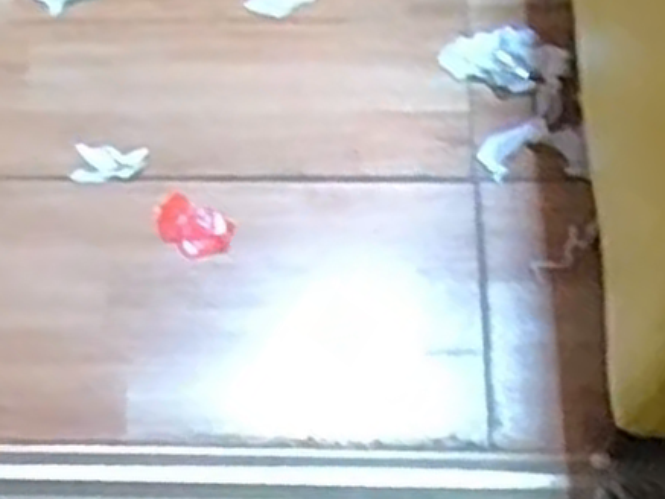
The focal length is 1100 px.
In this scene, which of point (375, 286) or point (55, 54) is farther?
point (55, 54)

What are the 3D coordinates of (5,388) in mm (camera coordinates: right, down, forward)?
(-215, 91, 701)

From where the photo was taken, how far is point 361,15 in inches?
34.04

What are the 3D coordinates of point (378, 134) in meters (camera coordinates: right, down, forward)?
(0.031, -0.081, 0.807)

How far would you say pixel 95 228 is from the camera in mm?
762

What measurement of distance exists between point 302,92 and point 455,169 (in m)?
0.126

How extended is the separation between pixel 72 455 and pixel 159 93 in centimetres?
28.6

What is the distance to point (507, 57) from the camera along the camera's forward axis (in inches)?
33.15

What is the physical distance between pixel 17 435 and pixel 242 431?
14.7 centimetres

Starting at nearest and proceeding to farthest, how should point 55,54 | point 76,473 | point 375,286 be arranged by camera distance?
1. point 76,473
2. point 375,286
3. point 55,54

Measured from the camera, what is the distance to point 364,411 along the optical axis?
70.4 cm

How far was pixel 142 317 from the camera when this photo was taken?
734mm

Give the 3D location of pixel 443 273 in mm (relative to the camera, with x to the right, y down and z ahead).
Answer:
(74, 17, 757)

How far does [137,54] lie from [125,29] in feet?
0.090

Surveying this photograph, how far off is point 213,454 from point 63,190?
22.7cm

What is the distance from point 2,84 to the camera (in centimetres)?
81.5

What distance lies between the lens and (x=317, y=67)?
0.835m

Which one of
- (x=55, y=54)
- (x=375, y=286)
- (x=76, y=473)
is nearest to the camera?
(x=76, y=473)

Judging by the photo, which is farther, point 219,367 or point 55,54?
point 55,54

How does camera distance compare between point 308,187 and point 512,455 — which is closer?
point 512,455

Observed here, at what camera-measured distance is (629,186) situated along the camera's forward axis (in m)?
0.662

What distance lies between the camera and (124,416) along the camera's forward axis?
69.8cm

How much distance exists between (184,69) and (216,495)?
0.333m
